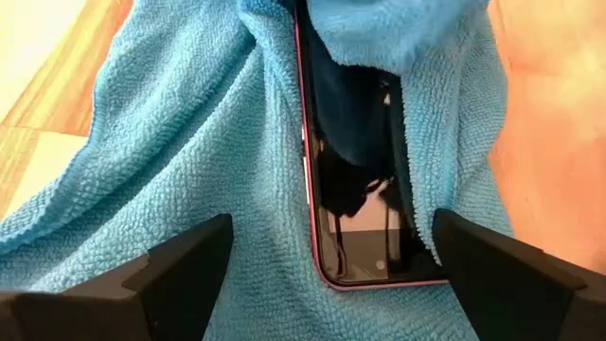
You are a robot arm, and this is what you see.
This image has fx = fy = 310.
Does pointing the jaws straight at the dark phone located at <355, 189> require an upward or a downward shift in the gripper camera image? Reply in plain English.
Answer:
In the gripper's camera frame, the direction toward the dark phone located at <355, 189> is up.
What distance separates the dark phone located at <355, 189> from the camera? Reply in plain English.
Answer:
The dark phone located at <355, 189> has a depth from the camera of 11.3 cm.
sideways offset the dark phone located at <355, 189> vs gripper
Reply in plain English.
Answer:
Taken left-right from the claw, the dark phone located at <355, 189> is located 0.8 cm to the right.
